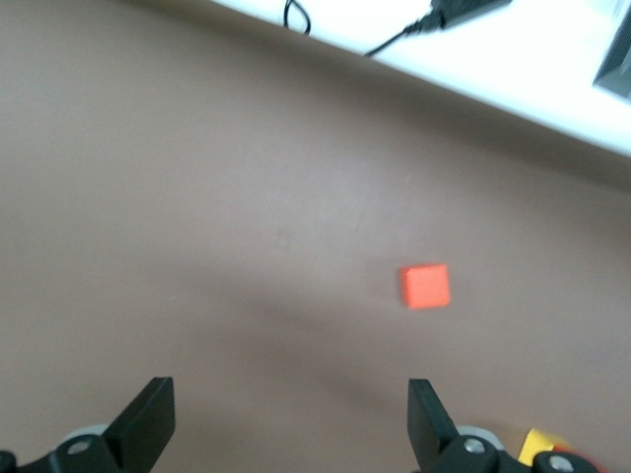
<question>Pixel (476, 113) closer than 1 m to the lens?</question>
<answer>yep</answer>
<question>Is pixel (554, 205) at less than 0.39 m from the camera?</question>
<answer>nope</answer>
<question>how far between pixel (554, 205) and pixel (219, 224)
Roughly is fine.</question>
<answer>0.46 m</answer>
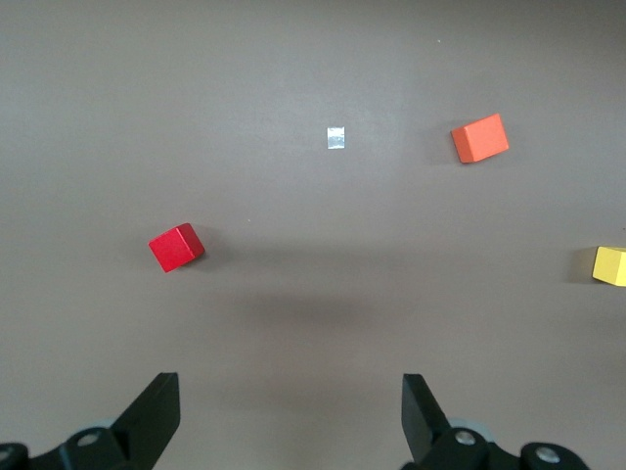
<question>Pixel (592, 294) closer than 1 m to the lens?</question>
<answer>yep</answer>
<question>Is pixel (199, 18) at less than 1 m from the camera?</question>
<answer>yep</answer>
<question>how far between pixel (524, 234) and pixel (129, 201)
Roughly is fine.</question>
<answer>0.59 m</answer>
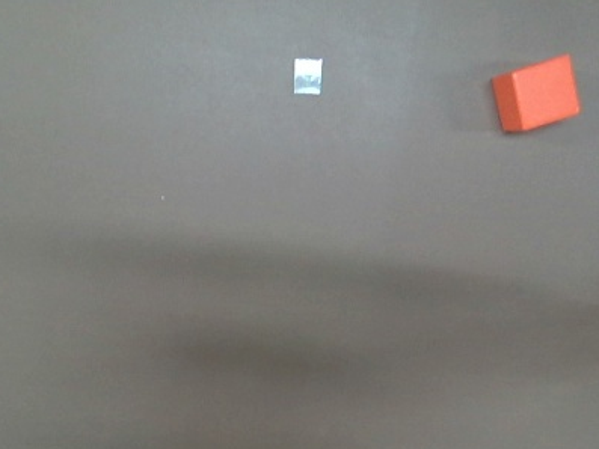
<question>Pixel (279, 164) closer than 0.2 m to the lens?</question>
<answer>nope</answer>
<question>Is pixel (311, 315) at less than 1 m from the camera?</question>
<answer>yep</answer>
<question>how far between pixel (311, 315) and pixel (574, 264)
Roughly is fine.</question>
<answer>0.26 m</answer>
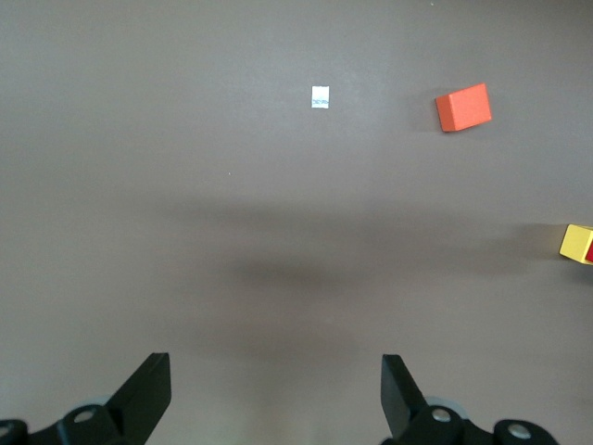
<question>Pixel (121, 115) closer than 0.77 m to the lens?</question>
<answer>yep</answer>
<question>Is pixel (62, 257) at less than 1.3 m from the camera?</question>
<answer>yep</answer>
<question>how far between pixel (47, 33) and pixel (62, 257)
Roughly is fine.</question>
<answer>0.32 m</answer>
